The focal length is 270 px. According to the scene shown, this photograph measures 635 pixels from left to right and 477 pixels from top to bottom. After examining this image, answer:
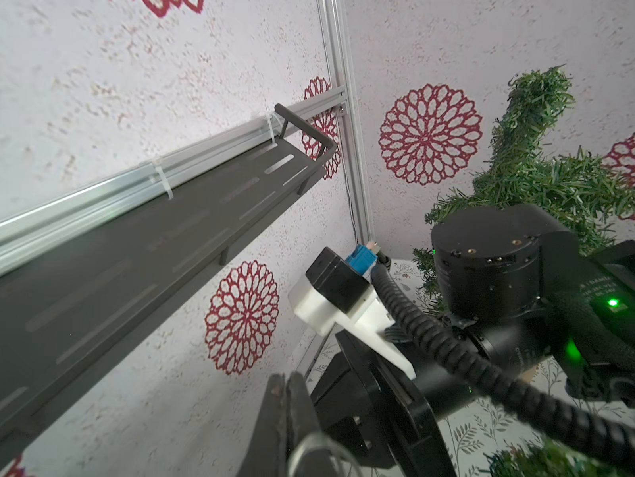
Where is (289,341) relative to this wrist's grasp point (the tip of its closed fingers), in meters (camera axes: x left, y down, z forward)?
(0.045, 0.128, 0.394)

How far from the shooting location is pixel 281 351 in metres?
0.471

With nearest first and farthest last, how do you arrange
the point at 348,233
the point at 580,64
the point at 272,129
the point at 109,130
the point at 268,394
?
the point at 268,394 < the point at 109,130 < the point at 272,129 < the point at 580,64 < the point at 348,233

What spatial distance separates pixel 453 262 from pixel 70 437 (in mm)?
351

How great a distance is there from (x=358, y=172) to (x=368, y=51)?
0.247 meters

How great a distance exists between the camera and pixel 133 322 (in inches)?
6.54

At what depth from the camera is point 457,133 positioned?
0.595 metres

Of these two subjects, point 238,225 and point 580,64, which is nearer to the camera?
point 238,225

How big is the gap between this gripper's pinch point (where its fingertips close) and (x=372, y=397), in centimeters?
11.6

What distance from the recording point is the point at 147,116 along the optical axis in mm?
256

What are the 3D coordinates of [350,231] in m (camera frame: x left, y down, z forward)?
(-0.083, -0.017, 0.736)

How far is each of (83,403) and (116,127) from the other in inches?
9.66

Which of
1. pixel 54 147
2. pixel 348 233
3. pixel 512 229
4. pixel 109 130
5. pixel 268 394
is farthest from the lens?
pixel 348 233

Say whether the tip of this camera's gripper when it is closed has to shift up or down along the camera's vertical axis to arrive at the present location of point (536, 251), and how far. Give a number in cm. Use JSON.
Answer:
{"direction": "up", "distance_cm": 4.3}

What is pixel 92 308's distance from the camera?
0.166m

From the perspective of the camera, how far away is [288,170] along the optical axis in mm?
346

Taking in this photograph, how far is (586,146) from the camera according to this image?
52.1 cm

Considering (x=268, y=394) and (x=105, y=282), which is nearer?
(x=268, y=394)

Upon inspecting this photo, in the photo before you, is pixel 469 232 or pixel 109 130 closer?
pixel 469 232

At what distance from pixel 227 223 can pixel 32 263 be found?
0.467 ft

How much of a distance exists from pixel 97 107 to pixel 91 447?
302 mm

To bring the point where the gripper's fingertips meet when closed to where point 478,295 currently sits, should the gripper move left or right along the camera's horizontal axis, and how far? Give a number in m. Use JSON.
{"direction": "right", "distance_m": 0.108}

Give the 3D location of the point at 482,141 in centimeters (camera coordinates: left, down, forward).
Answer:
(-33.6, -18.8, 58.3)

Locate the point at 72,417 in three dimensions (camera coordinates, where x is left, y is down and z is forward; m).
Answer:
(0.226, 0.154, 0.225)

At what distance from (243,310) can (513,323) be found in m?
0.322

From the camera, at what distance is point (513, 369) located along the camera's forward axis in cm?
17.8

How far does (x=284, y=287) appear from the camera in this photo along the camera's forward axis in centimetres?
47.2
